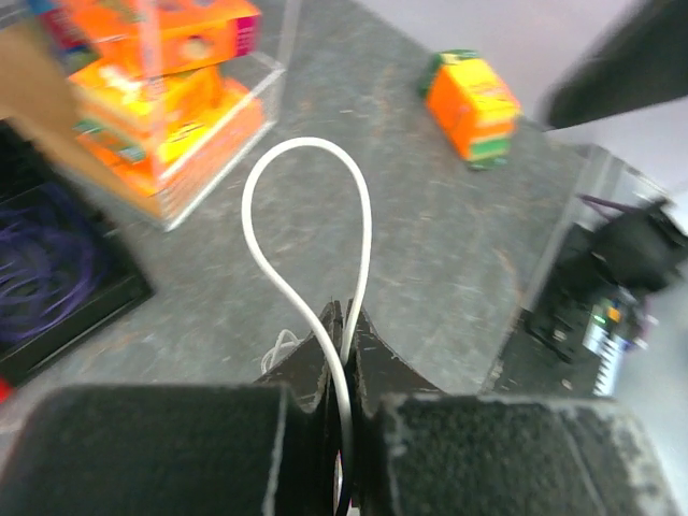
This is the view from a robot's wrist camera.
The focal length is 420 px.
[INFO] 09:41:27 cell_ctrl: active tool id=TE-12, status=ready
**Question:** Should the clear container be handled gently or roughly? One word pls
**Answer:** Gently

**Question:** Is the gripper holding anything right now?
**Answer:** Yes, it has a loop of white cord between its fingers.

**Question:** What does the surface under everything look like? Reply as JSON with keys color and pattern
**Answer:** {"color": "grey", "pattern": "mottled"}

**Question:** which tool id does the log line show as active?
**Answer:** Tool id TE-12

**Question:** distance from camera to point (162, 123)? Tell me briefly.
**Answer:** 0.38 m.

